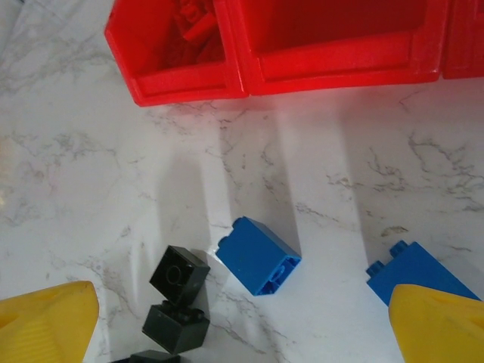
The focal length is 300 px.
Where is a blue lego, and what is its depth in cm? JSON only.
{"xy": [259, 256], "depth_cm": 17.8}
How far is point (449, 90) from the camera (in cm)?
18.5
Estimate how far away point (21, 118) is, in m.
0.451
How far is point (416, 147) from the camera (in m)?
0.184
